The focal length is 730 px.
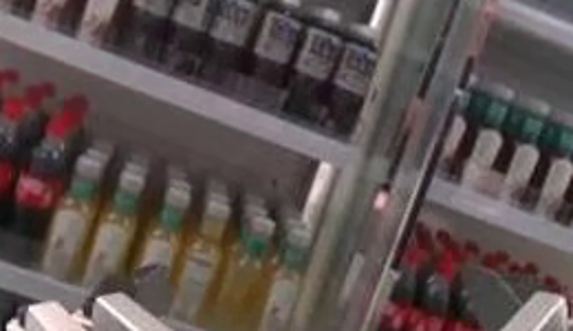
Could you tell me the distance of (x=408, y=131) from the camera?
1101 millimetres

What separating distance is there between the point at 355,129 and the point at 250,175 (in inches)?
13.23

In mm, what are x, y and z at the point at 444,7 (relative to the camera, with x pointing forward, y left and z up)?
(1130, -247, 248)

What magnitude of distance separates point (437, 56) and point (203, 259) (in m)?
0.488

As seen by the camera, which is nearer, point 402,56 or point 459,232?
point 402,56

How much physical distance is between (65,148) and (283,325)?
45.2cm

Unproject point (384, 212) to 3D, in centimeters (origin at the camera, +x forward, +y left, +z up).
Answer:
(110.8, -14.7, -6.9)

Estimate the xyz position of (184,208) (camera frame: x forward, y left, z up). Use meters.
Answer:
(1.185, 0.166, -0.068)

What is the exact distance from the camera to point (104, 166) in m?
1.172

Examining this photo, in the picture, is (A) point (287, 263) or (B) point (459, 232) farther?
(B) point (459, 232)

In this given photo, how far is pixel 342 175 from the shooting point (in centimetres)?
125.1

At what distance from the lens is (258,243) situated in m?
1.212

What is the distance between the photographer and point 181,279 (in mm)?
1187

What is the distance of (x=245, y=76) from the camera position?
1.222m

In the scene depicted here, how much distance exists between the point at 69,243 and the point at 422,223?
0.766 metres

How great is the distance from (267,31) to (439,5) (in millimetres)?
283

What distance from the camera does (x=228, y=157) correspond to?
1.505 meters

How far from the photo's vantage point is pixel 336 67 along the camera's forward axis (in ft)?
4.051

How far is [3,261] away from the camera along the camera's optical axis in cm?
112.1

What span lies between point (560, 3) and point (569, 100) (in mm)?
322

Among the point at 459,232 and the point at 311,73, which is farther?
the point at 459,232
